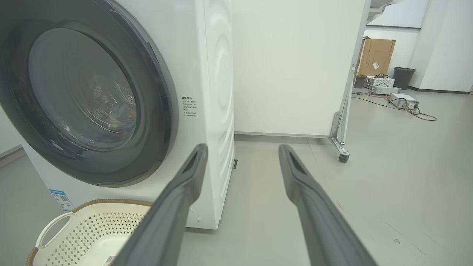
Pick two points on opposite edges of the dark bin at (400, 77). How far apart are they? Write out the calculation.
Physical size ~ 23.5 cm
Edges: (392, 77), (410, 79)
Size in the image = sqrt((410 - 392)**2 + (79 - 77)**2) = 18 px
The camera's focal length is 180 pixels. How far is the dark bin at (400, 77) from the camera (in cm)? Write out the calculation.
Distance from the camera = focal length * physical size / size in the image = 180 * 23.5 / 18 = 235.0 cm
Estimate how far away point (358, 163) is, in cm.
92.2
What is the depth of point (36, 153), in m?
0.486
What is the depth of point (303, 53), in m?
0.849
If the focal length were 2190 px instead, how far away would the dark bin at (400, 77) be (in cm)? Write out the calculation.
Distance from the camera = focal length * physical size / size in the image = 2190 * 23.5 / 18 = 2859.2 cm
